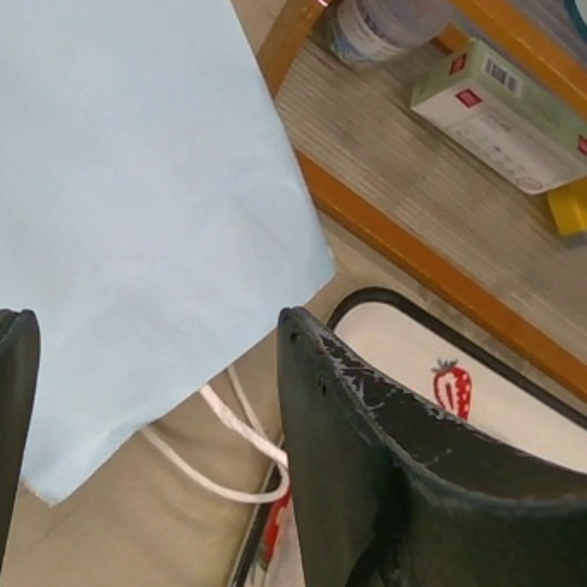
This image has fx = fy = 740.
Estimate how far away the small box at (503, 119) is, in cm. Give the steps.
Real span ≈ 12.1 cm
Edges: (435, 66), (580, 178)
Apparent span = √((580 − 435)² + (178 − 66)²) = 183 px
Depth = focal length × real span / apparent span = 740 × 12.1 / 183 = 48.9 cm
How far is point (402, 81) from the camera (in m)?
0.50
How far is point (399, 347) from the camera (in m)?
0.45
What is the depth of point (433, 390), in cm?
45.1
